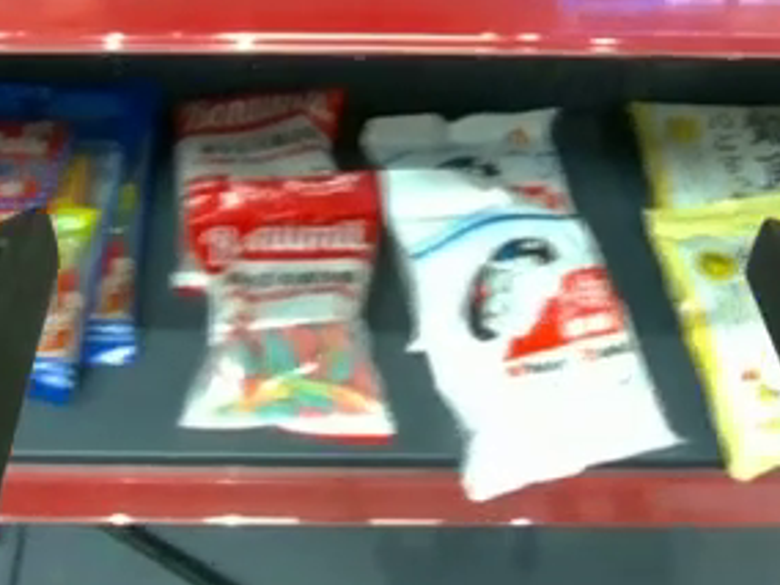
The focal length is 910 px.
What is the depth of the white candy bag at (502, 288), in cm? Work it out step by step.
Actual span ~ 11.8 cm
Endpoints: (414, 318), (599, 257)
Apparent span = sqrt((599 - 414)**2 + (318 - 257)**2) = 195 px
Distance from the camera = focal length * actual span / apparent span = 910 * 11.8 / 195 = 55.1 cm
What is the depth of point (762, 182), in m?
0.631
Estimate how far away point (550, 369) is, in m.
0.534
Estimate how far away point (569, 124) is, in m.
0.679
